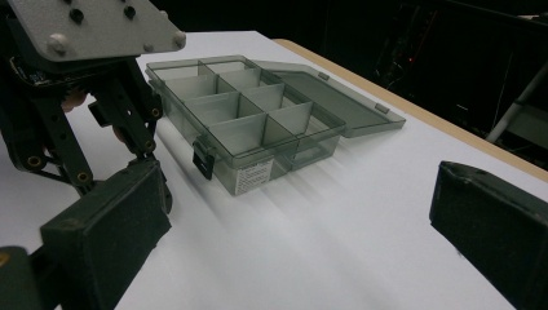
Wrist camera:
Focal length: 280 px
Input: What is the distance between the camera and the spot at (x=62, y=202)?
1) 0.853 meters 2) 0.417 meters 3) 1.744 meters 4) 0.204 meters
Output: 4)
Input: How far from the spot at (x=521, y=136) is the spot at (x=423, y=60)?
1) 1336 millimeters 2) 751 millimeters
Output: 2)
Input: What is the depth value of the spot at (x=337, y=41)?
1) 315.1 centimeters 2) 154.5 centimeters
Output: 2)
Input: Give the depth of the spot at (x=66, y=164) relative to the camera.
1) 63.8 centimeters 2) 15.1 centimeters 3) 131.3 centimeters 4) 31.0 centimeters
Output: 2)
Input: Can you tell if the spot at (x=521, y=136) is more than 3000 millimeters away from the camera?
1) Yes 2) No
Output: 2)
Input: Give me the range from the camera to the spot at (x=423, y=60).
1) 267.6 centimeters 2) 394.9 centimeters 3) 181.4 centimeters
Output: 3)
